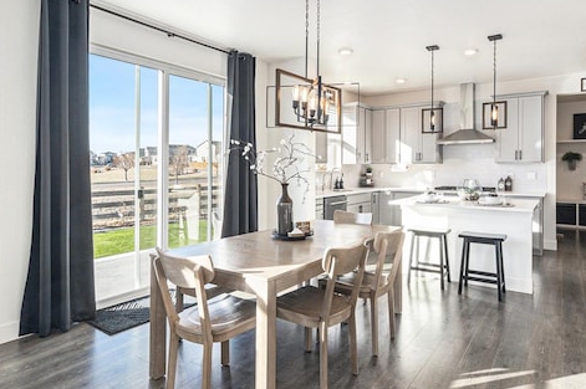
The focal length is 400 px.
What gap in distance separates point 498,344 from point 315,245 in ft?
5.00

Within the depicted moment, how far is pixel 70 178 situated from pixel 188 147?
4.56ft

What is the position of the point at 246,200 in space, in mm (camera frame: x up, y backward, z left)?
(-71, -5040, 553)

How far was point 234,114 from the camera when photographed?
4.90m

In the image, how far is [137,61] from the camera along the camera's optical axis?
4.05 m

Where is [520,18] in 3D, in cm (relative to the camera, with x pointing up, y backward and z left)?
(166, -349, -213)

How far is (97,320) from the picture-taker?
359 centimetres

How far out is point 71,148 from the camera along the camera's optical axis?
3469 mm

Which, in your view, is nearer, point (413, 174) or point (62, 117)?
point (62, 117)

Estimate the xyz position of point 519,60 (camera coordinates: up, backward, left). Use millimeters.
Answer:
(1752, -4871, -2952)

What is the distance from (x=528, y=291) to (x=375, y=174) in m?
4.22

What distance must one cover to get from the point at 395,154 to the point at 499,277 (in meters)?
3.82

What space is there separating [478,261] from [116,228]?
380 centimetres

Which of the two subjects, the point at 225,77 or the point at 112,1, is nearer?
the point at 112,1

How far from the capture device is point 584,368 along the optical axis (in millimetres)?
2415

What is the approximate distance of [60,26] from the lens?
10.9 feet

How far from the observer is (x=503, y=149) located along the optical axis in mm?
6038

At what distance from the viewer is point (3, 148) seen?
317cm

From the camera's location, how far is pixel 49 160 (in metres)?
3.30

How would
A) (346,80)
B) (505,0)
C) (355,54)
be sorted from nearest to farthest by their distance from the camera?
(505,0), (355,54), (346,80)

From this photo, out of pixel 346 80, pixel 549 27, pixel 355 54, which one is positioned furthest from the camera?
pixel 346 80

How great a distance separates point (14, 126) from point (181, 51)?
1812 millimetres

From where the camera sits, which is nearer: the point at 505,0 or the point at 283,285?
the point at 283,285
